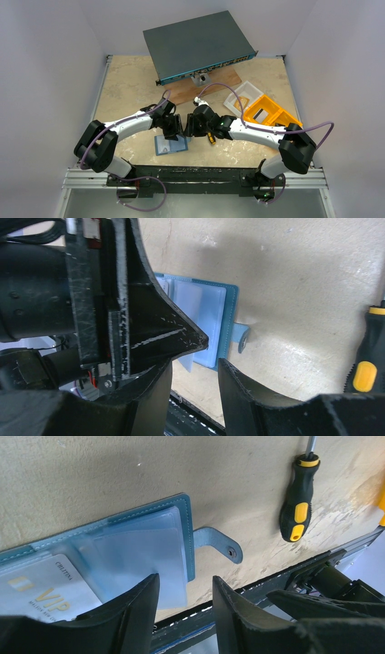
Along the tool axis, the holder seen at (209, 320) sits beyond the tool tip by 3.1 in.
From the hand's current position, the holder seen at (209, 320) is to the right.
